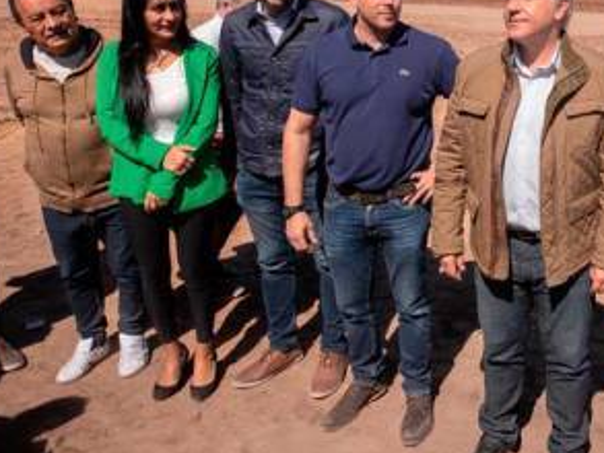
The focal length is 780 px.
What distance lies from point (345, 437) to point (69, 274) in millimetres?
1622

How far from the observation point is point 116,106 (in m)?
3.56

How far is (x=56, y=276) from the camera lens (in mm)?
5611

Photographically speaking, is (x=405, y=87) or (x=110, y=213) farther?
(x=110, y=213)

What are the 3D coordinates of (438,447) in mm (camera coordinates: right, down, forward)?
(589, 947, 3403)

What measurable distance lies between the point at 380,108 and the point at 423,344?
111 cm

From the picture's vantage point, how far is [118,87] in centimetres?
354

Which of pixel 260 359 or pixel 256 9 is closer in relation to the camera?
pixel 256 9

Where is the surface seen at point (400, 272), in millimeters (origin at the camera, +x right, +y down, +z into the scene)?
(424, 198, 3346)

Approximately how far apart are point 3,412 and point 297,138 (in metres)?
1.95

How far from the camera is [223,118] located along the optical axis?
3.77m

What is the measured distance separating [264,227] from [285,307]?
1.64 ft

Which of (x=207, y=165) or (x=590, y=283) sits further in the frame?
(x=207, y=165)

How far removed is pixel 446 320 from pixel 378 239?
1424 mm

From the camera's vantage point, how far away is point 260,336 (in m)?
4.58

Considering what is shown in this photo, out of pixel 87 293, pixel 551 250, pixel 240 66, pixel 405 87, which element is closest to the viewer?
pixel 551 250

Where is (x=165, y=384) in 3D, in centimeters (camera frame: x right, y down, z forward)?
(-63, 74, 402)

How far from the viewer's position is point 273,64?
11.5ft

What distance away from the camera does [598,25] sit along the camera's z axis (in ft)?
56.8

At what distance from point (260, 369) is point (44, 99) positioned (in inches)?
65.1

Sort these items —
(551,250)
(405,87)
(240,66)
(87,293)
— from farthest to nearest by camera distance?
(87,293), (240,66), (405,87), (551,250)

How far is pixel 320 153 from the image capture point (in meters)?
3.52

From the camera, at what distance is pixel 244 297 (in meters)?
5.16
